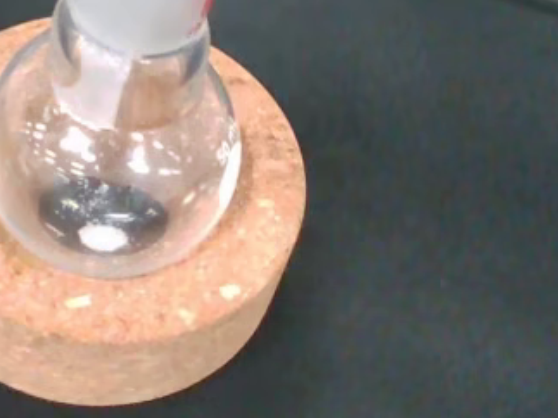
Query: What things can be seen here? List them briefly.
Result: glass round-bottom flask, cork ring, dark surface
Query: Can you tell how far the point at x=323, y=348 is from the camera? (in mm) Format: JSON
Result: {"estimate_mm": 222}
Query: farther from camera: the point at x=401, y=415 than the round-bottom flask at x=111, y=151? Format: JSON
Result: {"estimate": true}
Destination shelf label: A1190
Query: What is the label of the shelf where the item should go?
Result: The item should go to the shelf labelled A1190.
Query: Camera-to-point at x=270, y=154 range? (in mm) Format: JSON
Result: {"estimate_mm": 208}
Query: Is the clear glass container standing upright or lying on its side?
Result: It is standing upright.
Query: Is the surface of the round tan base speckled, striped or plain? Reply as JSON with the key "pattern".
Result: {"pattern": "speckled"}
